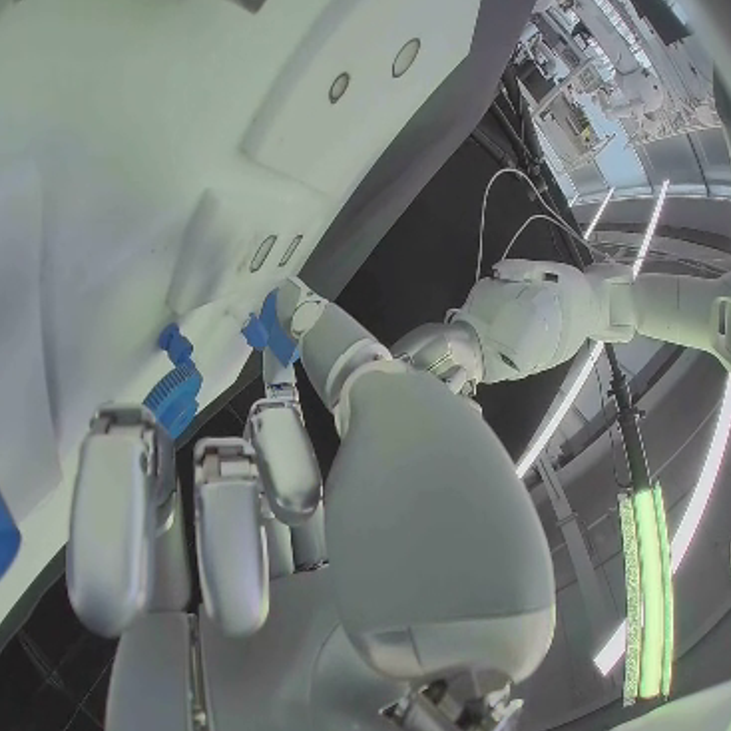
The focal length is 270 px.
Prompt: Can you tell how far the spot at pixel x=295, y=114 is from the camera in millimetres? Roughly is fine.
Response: 90mm

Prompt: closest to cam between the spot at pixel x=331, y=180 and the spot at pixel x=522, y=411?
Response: the spot at pixel x=331, y=180

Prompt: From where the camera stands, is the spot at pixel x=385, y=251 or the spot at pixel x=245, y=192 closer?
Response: the spot at pixel x=245, y=192

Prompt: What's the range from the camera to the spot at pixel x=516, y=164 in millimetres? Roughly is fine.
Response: 556mm

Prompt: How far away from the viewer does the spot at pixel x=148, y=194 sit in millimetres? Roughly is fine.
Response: 62mm

